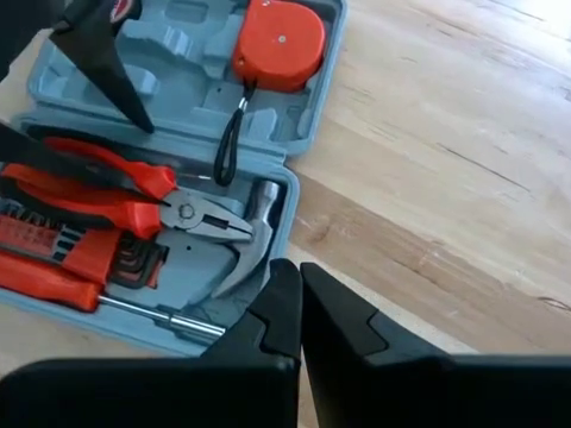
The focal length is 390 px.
1. With depth held fixed, what translation aligns the gripper with the red tape measure @ <278, 46>? I need it in meters.
Left by 0.003 m / up by 0.070 m.
2. how much further forward from the jaw tips to the red tape measure @ <278, 46>
I need it in meters.
About 0.175 m.
3. whats the distance gripper tips -> the red bit holder @ <26, 233>
I need it in meters.
About 0.208 m.
4. Is the red-handled screwdriver @ <54, 279> right of the gripper or left of it?
Left.
5. From where this photo was taken, how far away is the red-handled screwdriver @ <54, 279>? I need it in meters.
About 0.229 m.
